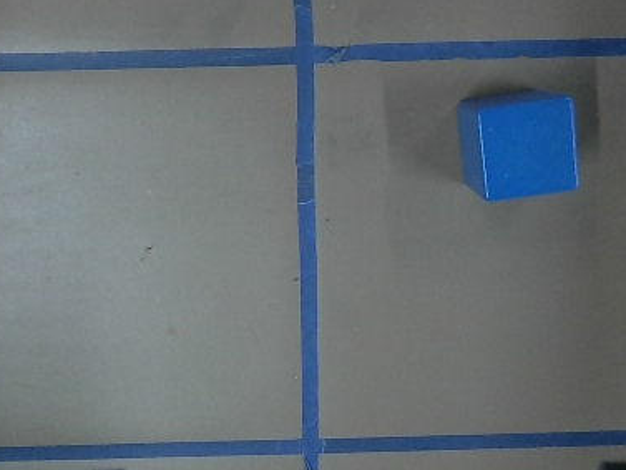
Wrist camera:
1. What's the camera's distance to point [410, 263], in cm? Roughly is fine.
46
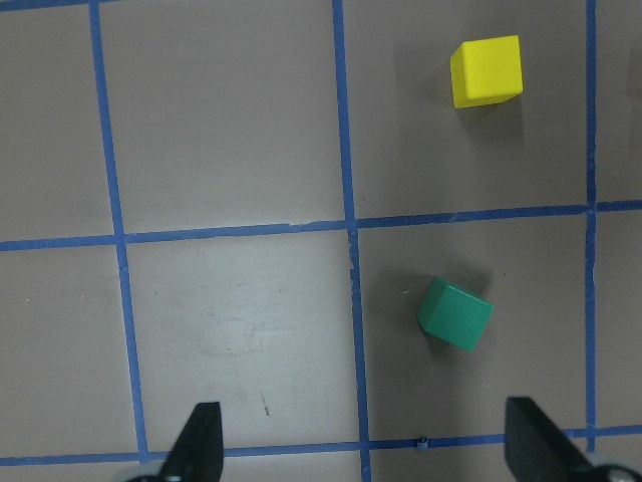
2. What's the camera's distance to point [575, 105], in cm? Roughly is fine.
46
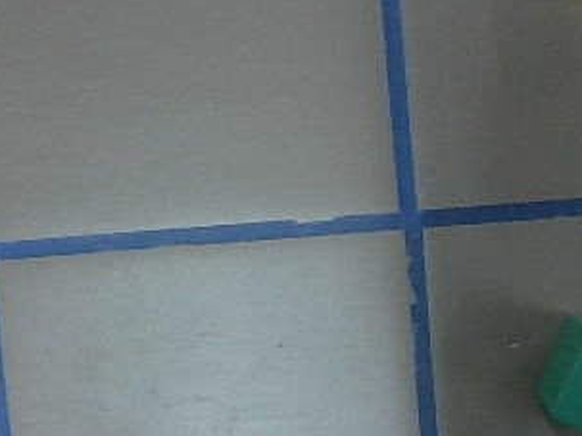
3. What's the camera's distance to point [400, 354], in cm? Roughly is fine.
49
